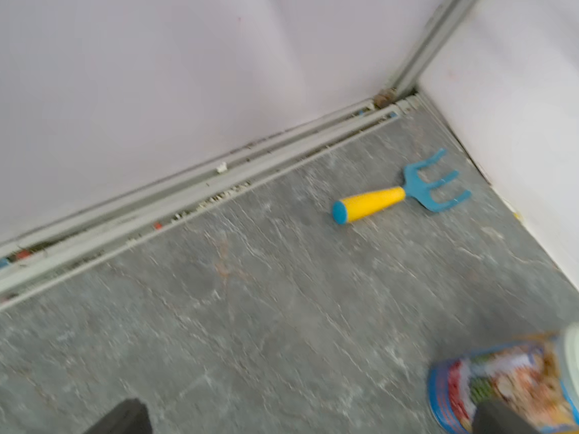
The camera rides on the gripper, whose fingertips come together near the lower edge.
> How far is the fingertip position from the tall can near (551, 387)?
Around 219 millimeters, I'd say.
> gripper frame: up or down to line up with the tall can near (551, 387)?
Shift down.
